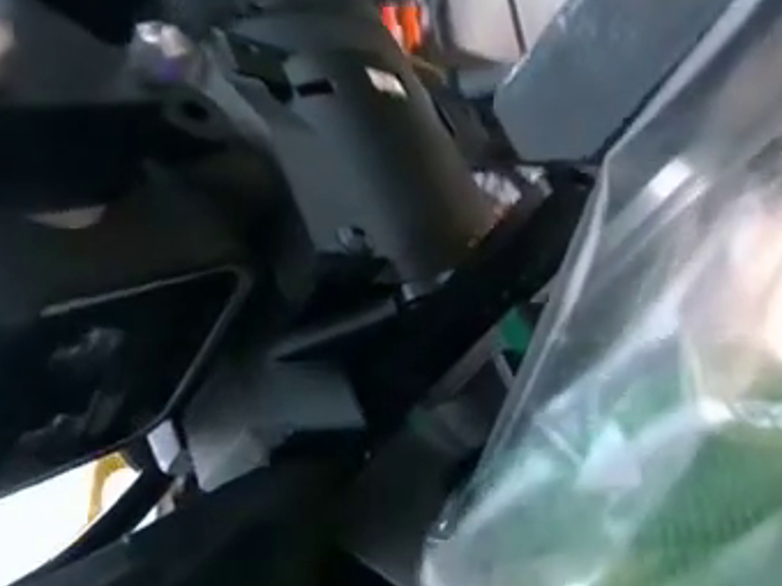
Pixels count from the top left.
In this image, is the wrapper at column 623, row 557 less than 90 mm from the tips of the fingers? yes
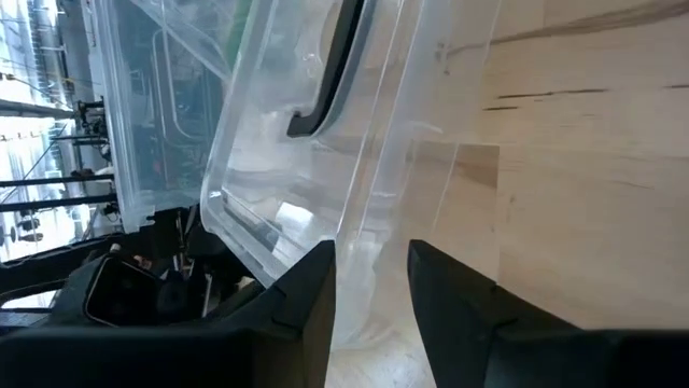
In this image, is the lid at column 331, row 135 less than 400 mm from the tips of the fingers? yes
